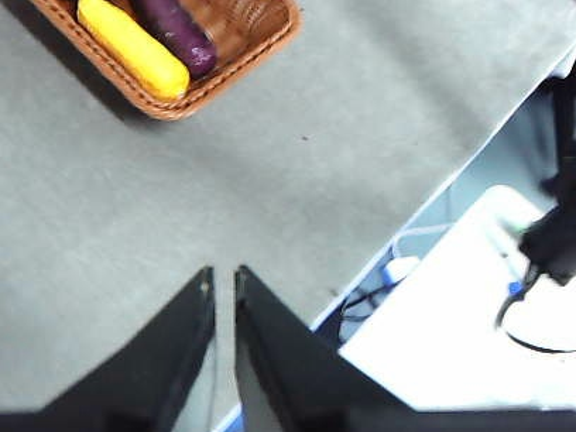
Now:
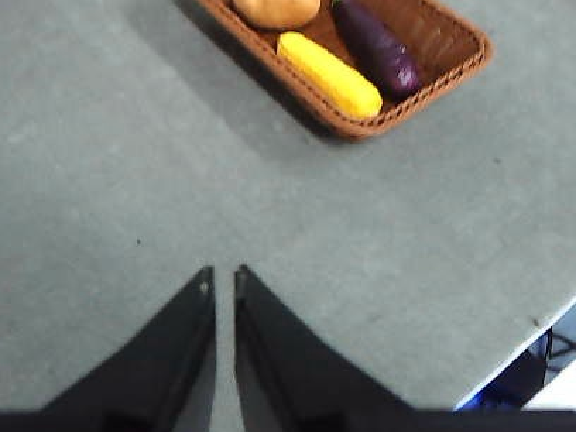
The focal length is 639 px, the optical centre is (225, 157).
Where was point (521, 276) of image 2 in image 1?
[323, 249]
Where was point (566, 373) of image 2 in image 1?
[359, 338]
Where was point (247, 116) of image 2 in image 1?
[56, 90]
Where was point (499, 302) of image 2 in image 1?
[303, 276]
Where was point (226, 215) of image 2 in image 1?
[32, 200]
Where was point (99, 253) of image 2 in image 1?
out of view
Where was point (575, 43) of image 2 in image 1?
[374, 22]
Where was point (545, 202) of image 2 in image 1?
[345, 177]
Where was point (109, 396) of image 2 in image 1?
on the gripper
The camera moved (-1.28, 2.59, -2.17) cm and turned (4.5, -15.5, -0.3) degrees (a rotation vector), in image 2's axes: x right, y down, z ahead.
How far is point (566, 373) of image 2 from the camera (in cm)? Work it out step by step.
In image 1: (359, 338)
Lens distortion: small
Corrected for the turn = (359, 338) rotated by (-4.5, 15.5, 0.3) degrees = (561, 417)
Shift in y = 417 - 373 = 44 px
Pixels from centre = 417 - 157 = 260 px
Depth = (focal length * move down - pixels from centre * move ahead) / shift = (639 * 2.59 - 260 * (-2.17)) / 44 = (1655.01 - (-564.2)) / 44 = 2219.21 / 44 = 50.4 cm
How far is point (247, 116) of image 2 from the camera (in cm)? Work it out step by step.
In image 1: (56, 90)
Lens distortion: small
Corrected for the turn = (56, 90) rotated by (-4.5, 15.5, 0.3) degrees = (233, 142)
Shift in y = 142 - 116 = 26 px
Pixels from centre = 142 - 157 = -15 px
Depth = (focal length * move down - pixels from centre * move ahead) / shift = (639 * 2.59 - (-15) * (-2.17)) / 26 = (1655.01 - 32.55) / 26 = 1622.46 / 26 = 62.4 cm
